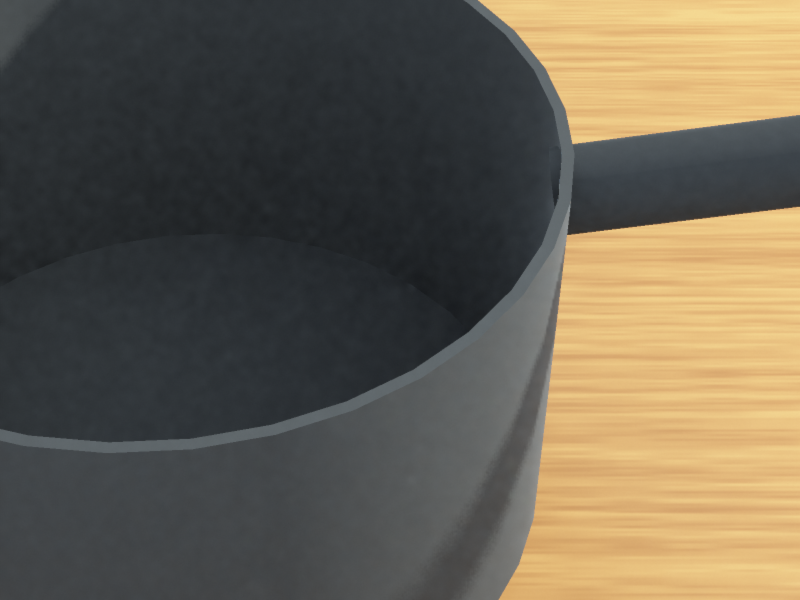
Measured in 3D, the distance from the surface at (465, 513) to the surface at (282, 397) is 11.3 cm.
Measured from the camera, the surface at (645, 288) is 61.7 cm away.
The scene depth at the surface at (481, 555) is 50.0 cm.
The distance separating the surface at (466, 20) and the surface at (645, 288) is roughly 12.5 cm.
Seen from the camera, the surface at (673, 434) lies at a depth of 57.2 cm.
Seen from the camera, the surface at (465, 513) lies at a depth of 47.7 cm.
The vector from the surface at (673, 434) to the surface at (481, 555) has a length of 9.6 cm.
In this photo, of the surface at (112, 197) and the surface at (466, 20), the one closer to the camera is the surface at (466, 20).
